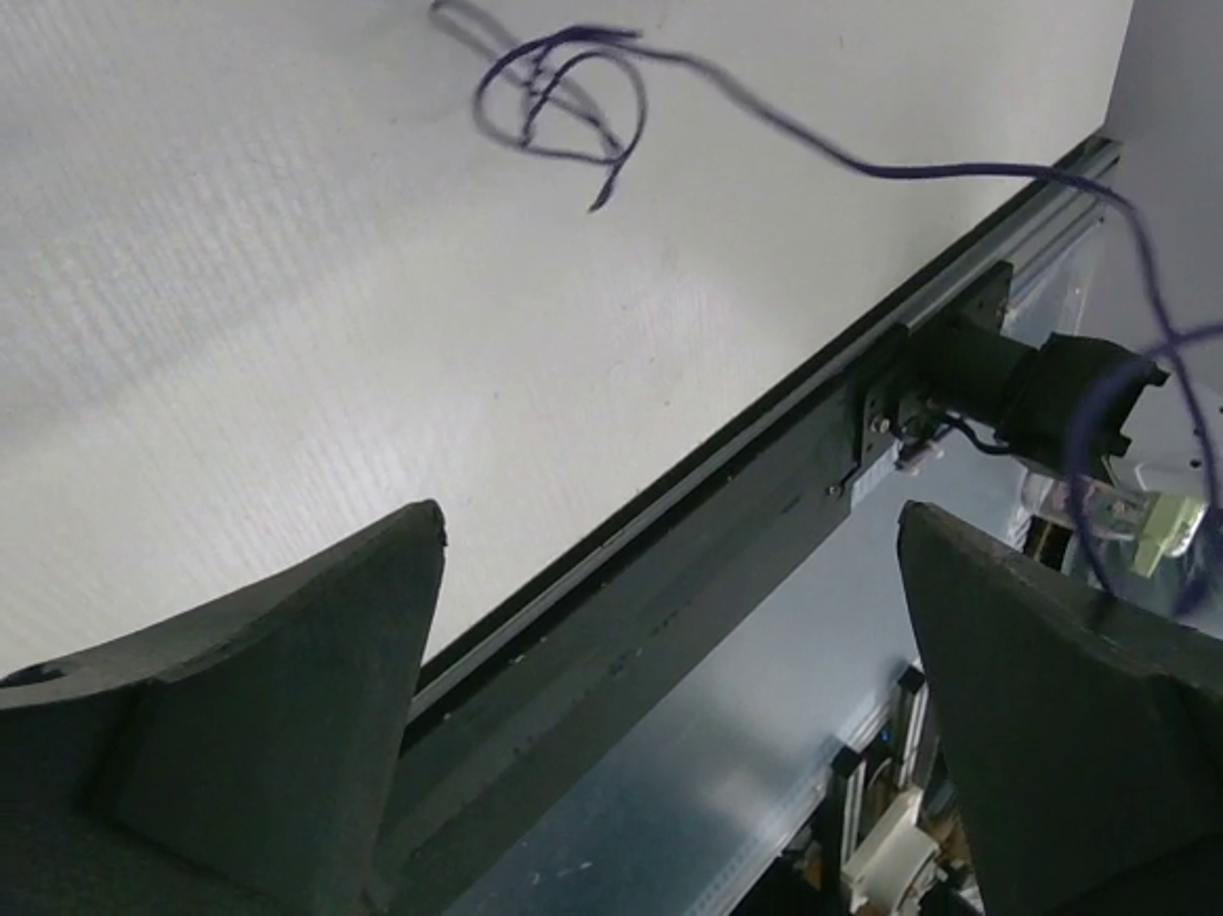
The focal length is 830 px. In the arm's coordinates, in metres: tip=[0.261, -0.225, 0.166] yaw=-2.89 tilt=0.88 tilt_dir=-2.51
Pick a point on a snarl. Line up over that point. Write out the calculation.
Snarl: at (557, 87)
Going straight down, the gripper lands at: (280, 287)
Error right in the image ≈ 0.105 m
Error up in the image ≈ 0.038 m
Image right, in the arm's axes = (cos(yaw), sin(yaw)) = (cos(-2.89), sin(-2.89)) = (-0.969, -0.249)
Image up, in the arm's axes = (-sin(yaw), cos(yaw)) = (0.249, -0.969)
Move = error right × image right + error up × image up = 0.105 × (-0.969, -0.249) + 0.038 × (0.249, -0.969) = (-0.092, -0.063) m
Target = tip + move = (0.261, -0.225) + (-0.092, -0.063) = (0.169, -0.288) m
Length of the move = √((-0.092)² + (-0.063)²) = 0.112 m
Already lined up (within 0.02 m)? 0.112 ≥ 0.02, so no
